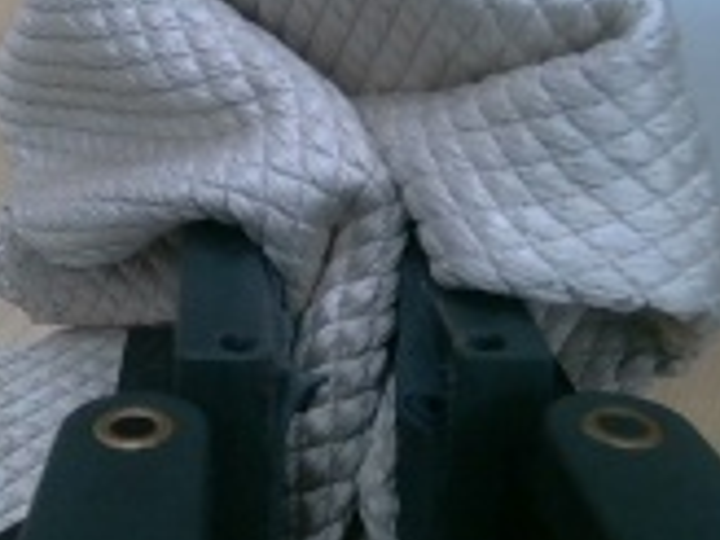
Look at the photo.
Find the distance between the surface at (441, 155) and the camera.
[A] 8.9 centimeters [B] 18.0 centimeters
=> [A]
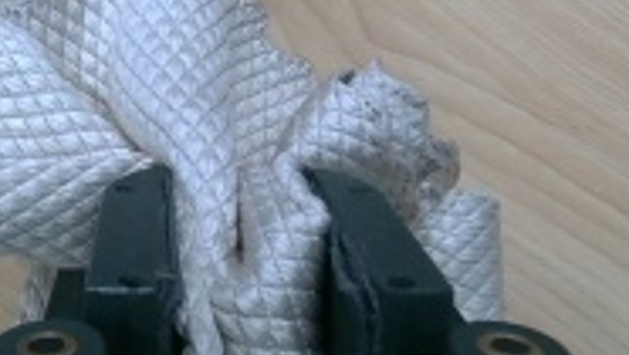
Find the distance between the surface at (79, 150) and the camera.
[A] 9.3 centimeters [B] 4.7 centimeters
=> [A]
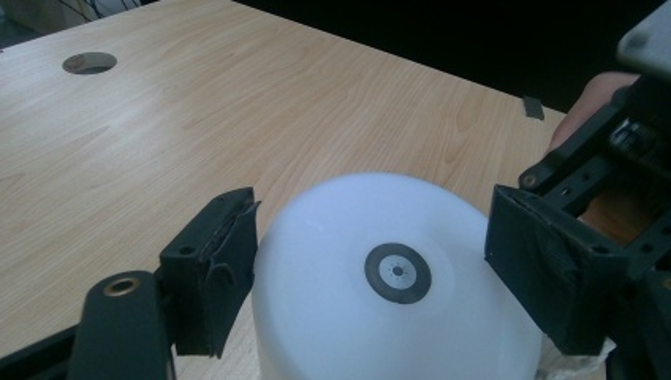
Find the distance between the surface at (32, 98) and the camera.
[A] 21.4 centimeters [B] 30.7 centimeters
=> [B]
